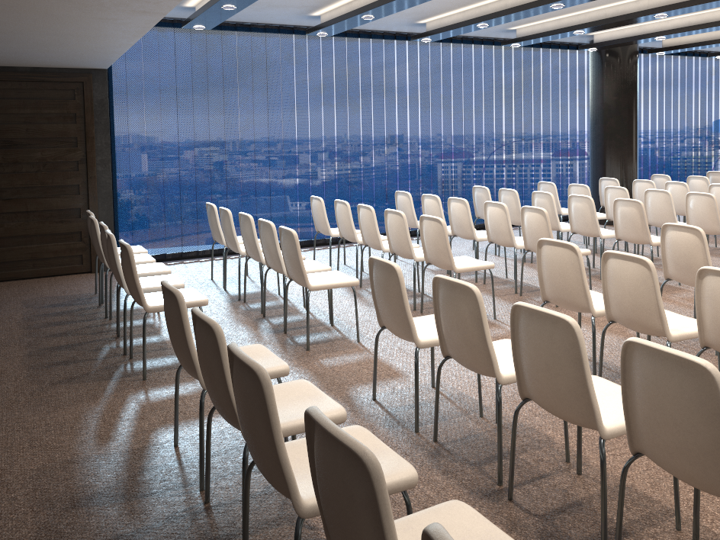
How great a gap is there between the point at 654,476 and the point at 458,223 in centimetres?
433

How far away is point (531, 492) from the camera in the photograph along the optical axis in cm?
308

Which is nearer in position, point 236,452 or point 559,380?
point 559,380

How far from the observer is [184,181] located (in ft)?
28.5

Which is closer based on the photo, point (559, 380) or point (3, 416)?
point (559, 380)

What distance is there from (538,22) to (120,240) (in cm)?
696

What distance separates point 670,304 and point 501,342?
10.7 ft

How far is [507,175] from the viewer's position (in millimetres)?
11040

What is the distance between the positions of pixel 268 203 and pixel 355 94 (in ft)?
6.73

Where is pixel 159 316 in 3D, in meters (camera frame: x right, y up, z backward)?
(-1.80, -0.41, -6.15)

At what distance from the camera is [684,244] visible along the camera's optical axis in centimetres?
477

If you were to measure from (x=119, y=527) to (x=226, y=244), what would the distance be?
170 inches

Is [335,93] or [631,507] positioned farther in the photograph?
[335,93]

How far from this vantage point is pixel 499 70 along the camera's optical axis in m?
10.7

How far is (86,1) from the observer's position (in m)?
4.04

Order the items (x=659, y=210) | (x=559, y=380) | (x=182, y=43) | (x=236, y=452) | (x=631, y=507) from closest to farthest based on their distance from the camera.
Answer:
(x=559, y=380) → (x=631, y=507) → (x=236, y=452) → (x=659, y=210) → (x=182, y=43)

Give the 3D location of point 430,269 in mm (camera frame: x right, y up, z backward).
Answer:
(831, 10, -7941)

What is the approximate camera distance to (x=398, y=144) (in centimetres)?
1000

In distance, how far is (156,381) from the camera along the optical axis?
4521 millimetres

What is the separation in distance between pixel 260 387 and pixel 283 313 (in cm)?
410

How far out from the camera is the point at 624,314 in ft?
12.5

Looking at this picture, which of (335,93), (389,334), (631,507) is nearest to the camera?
(631,507)

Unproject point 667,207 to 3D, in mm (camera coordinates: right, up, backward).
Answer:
(3536, 711, -7628)
